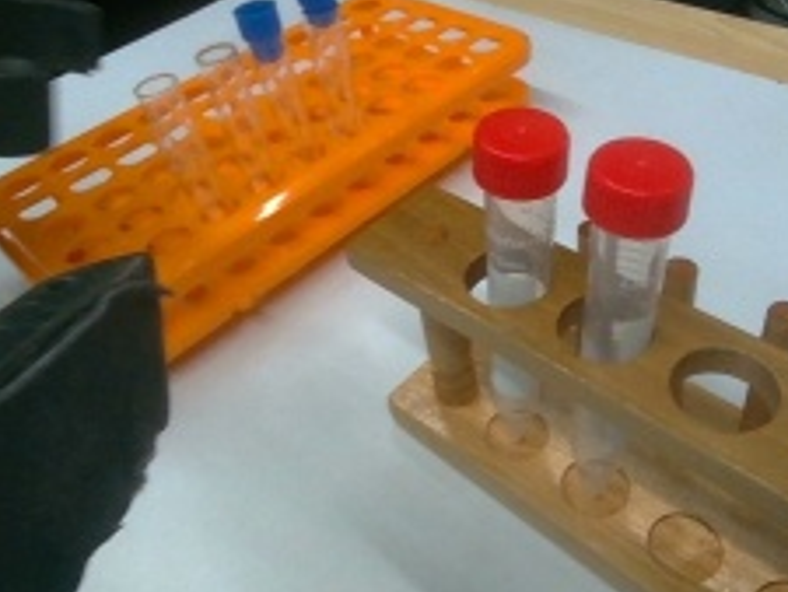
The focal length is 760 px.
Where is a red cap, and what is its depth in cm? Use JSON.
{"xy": [639, 183], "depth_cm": 14.4}
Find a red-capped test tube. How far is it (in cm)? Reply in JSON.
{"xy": [520, 152], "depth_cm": 15.5}
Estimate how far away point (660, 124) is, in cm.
38.6
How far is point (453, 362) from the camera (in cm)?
23.8
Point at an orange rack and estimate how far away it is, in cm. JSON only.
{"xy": [96, 201], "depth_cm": 31.2}
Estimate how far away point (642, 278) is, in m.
0.16
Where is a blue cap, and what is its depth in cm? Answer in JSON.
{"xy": [257, 15], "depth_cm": 27.4}
